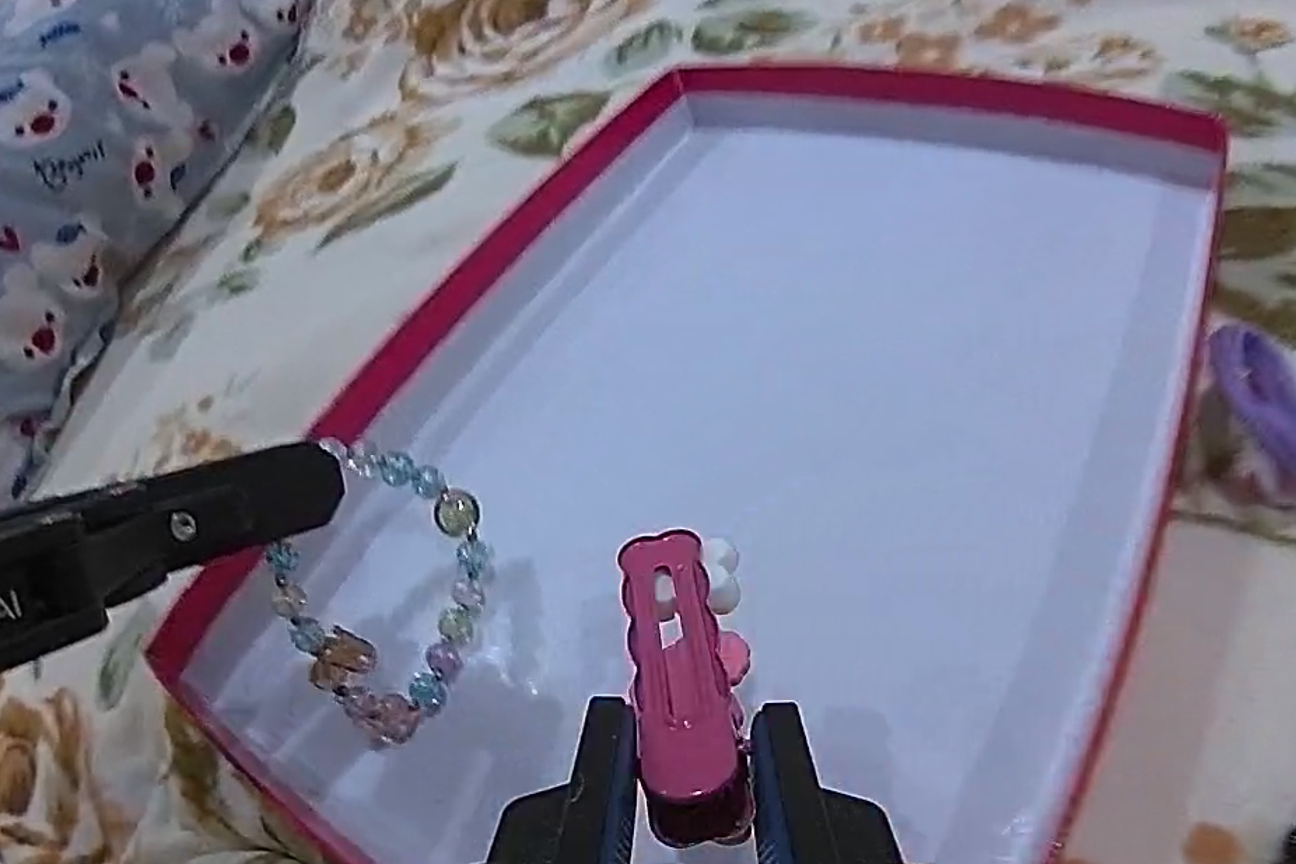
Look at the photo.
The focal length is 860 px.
Q1. Depth-wise, which is further back, the pink clip at 685,706 or the panda-print pillow?
A1. The panda-print pillow.

Q2. teleop here, will the pink clip at 685,706 fit between the pads at 3.2 cm open? Answer yes or no.
A2. Yes.

